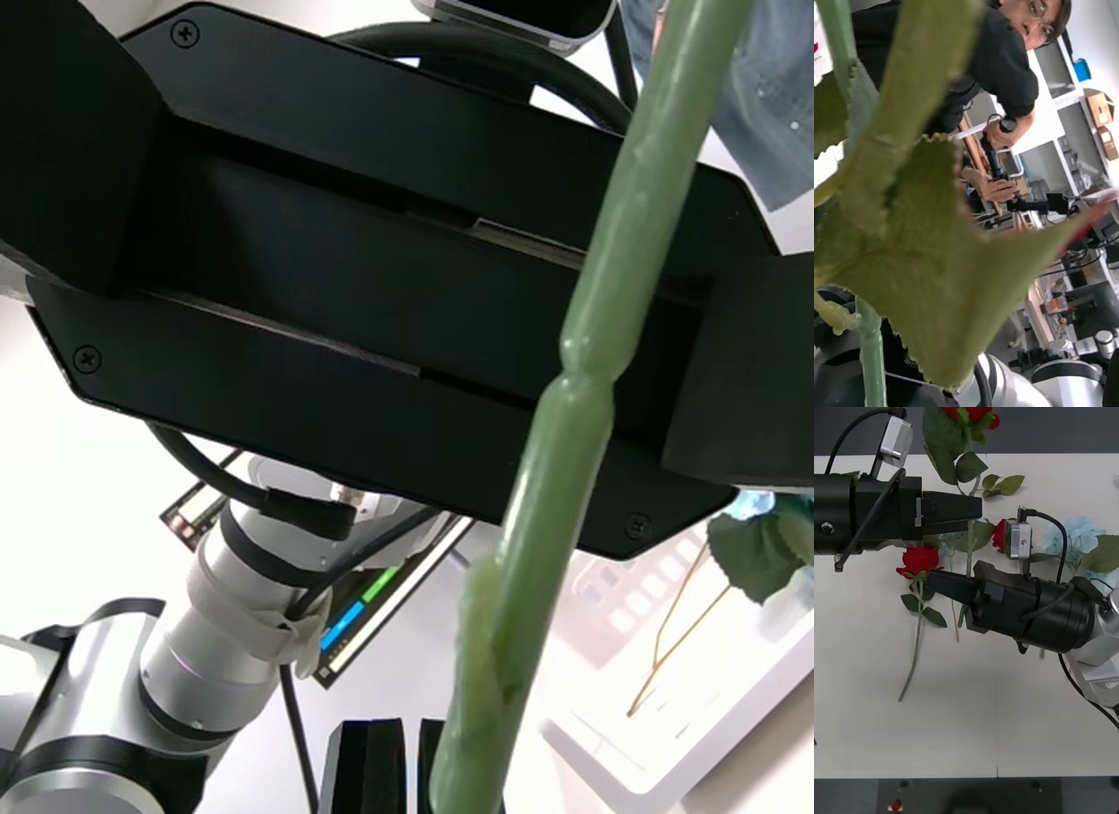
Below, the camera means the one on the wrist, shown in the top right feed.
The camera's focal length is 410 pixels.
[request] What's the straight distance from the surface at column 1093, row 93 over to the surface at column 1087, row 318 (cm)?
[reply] 287.2 cm.
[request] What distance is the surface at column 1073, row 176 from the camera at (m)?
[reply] 5.214 m.
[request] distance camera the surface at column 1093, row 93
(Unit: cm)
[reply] 483.9 cm.
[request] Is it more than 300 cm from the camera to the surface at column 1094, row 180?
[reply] Yes.
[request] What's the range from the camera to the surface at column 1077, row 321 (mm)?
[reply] 3050 mm.
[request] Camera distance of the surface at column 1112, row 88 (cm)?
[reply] 501.7 cm.
